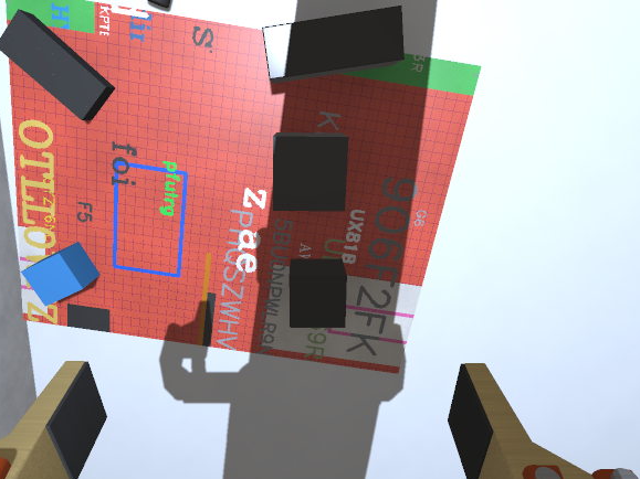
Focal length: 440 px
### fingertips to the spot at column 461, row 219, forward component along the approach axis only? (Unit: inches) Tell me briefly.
Approx. 10.9 inches.

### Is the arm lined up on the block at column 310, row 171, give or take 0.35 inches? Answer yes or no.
no

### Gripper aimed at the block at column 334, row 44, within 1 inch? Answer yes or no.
no

